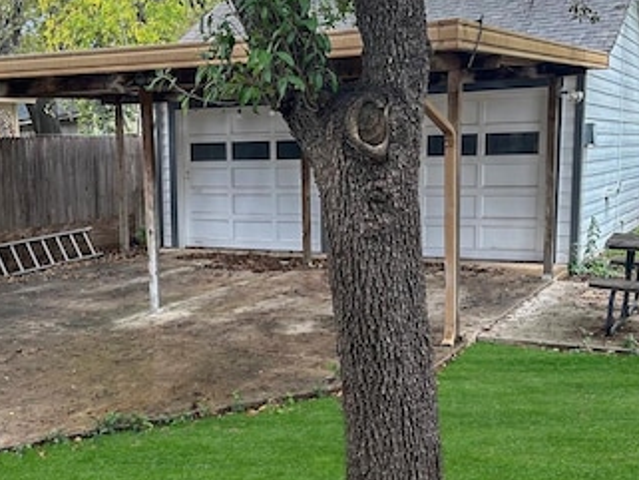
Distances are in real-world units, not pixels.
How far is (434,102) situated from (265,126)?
2.37 meters

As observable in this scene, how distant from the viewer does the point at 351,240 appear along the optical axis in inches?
115

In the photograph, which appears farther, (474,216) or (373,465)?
(474,216)

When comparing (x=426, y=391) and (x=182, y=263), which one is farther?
(x=182, y=263)

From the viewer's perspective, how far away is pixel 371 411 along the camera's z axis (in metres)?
2.98

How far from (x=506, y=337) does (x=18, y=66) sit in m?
5.02

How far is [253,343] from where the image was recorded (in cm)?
726

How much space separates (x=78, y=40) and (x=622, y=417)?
13.4m

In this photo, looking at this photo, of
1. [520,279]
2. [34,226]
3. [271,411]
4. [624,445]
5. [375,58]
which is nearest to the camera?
[375,58]

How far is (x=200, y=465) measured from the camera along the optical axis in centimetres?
442

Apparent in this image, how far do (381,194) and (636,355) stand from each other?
439 cm

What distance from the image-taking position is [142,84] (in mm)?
8114

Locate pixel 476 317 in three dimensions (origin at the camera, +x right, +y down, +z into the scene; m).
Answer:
(1.38, 0.69, 8.16)

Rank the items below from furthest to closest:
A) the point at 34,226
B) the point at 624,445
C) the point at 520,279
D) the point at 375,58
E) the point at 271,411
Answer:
1. the point at 34,226
2. the point at 520,279
3. the point at 271,411
4. the point at 624,445
5. the point at 375,58

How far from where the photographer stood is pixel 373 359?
2.95 meters

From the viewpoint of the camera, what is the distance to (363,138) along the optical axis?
2853 millimetres

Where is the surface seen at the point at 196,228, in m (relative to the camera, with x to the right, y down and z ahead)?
(-1.82, -0.17, 13.17)

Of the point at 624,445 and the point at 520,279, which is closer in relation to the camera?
the point at 624,445

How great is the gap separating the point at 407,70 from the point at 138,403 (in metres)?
3.43

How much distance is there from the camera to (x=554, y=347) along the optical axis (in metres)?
6.96

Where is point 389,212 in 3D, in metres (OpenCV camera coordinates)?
(0.22, -0.09, 2.91)

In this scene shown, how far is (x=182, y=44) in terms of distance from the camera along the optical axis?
7.48m

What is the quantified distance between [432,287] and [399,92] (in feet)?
22.6
